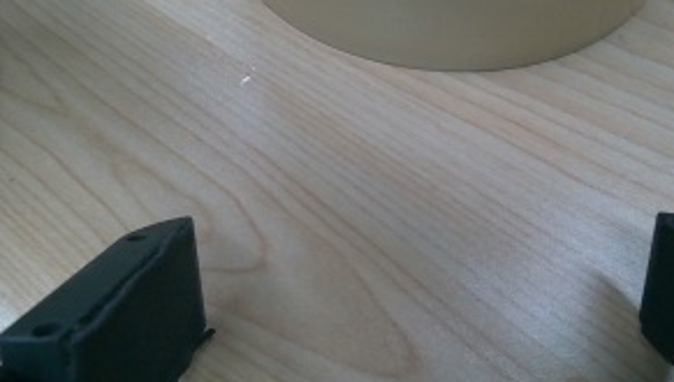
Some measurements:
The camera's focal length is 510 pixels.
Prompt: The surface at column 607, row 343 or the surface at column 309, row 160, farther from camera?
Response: the surface at column 309, row 160

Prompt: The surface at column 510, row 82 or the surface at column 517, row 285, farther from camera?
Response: the surface at column 510, row 82

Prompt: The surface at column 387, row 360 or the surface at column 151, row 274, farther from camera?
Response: the surface at column 387, row 360

